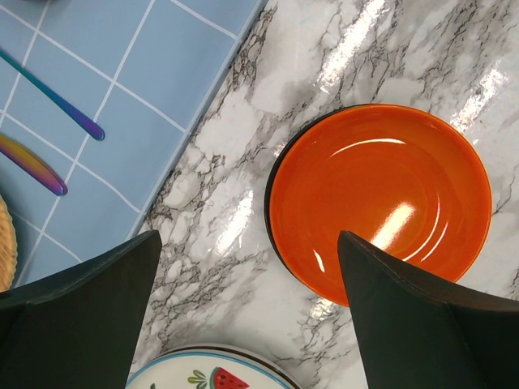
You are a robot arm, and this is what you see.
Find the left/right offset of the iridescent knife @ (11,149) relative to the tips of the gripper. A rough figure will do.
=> I'd say 23 cm left.
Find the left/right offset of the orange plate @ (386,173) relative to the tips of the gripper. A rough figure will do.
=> I'd say 10 cm right.
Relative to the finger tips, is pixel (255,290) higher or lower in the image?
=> In the image, pixel (255,290) appears lower than the finger tips.
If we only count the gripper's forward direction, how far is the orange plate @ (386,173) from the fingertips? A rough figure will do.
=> Approx. 8 cm.
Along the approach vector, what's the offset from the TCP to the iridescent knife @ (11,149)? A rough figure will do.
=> Roughly 14 cm.
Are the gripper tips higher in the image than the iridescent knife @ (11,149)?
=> No.
